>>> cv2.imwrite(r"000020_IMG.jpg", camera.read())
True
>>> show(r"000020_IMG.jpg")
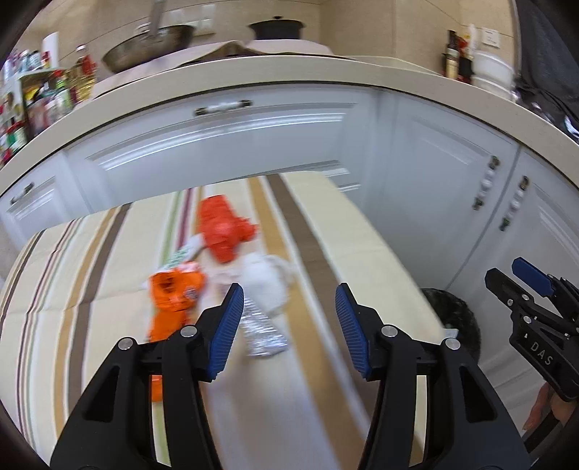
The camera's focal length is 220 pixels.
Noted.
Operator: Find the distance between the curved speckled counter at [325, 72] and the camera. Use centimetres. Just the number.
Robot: 39.7
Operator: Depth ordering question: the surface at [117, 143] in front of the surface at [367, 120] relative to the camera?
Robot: yes
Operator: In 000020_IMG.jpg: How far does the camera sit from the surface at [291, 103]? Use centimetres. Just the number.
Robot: 43.9
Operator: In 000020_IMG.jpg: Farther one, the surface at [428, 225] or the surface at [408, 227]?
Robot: surface at [408, 227]
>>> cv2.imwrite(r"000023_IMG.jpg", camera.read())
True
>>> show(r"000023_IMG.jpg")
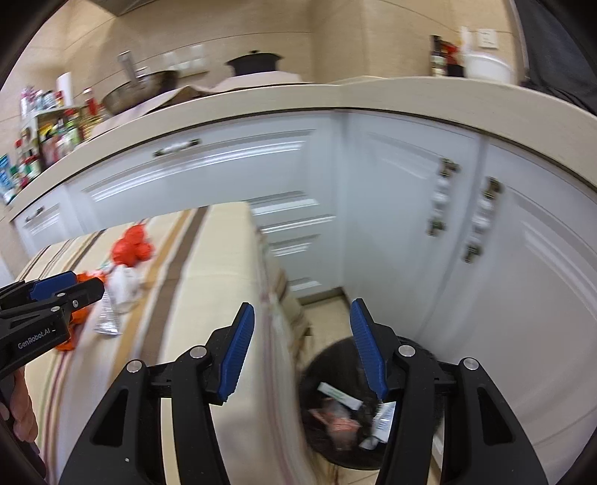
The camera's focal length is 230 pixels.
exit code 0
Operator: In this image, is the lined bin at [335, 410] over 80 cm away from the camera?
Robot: no
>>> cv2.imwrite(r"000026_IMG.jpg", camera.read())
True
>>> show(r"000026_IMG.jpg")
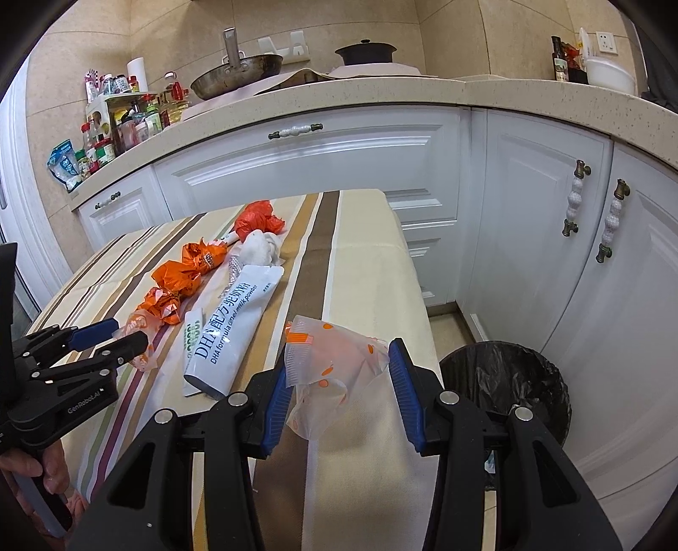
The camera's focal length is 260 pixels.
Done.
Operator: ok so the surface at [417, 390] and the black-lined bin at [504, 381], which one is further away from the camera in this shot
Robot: black-lined bin at [504, 381]
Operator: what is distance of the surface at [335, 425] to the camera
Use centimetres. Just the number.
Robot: 13.1
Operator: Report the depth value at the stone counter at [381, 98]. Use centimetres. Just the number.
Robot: 43.9
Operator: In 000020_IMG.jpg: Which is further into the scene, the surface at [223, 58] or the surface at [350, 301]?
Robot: surface at [223, 58]
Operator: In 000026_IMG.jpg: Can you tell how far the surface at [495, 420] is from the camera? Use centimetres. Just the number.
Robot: 6.7
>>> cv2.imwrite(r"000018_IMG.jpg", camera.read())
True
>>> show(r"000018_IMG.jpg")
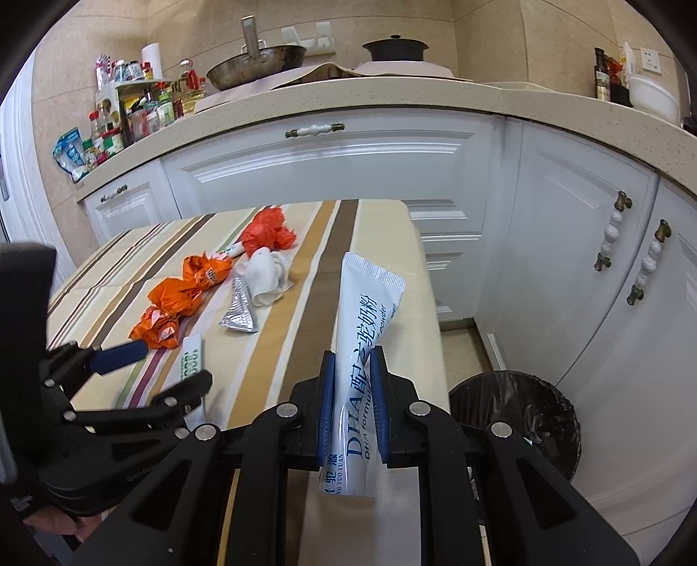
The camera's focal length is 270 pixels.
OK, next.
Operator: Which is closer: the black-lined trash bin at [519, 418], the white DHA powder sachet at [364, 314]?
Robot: white DHA powder sachet
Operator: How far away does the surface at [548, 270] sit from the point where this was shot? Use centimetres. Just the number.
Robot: 40.3
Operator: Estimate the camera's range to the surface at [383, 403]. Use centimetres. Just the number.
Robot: 8.2
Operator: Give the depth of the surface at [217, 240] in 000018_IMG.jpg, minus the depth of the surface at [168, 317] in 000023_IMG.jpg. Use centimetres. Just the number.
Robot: 17.0
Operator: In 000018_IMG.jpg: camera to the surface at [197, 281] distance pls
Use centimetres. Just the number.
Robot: 24.5
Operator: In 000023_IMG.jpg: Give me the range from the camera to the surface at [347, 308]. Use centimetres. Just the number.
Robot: 88.8
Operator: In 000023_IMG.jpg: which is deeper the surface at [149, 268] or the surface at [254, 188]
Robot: surface at [254, 188]
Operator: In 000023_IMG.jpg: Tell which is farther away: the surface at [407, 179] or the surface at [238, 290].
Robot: surface at [407, 179]
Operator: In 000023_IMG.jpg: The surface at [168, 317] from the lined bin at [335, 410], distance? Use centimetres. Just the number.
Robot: 35.6
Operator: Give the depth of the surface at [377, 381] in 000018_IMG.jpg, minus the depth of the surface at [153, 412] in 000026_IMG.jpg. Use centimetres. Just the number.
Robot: -4.5
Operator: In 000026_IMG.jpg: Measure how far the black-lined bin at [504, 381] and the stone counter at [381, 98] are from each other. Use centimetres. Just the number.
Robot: 60.9
